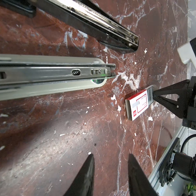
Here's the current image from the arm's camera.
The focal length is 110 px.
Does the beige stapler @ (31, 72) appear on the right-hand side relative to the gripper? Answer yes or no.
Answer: No.
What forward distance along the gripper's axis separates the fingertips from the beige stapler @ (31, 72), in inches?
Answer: About 0.8 in.
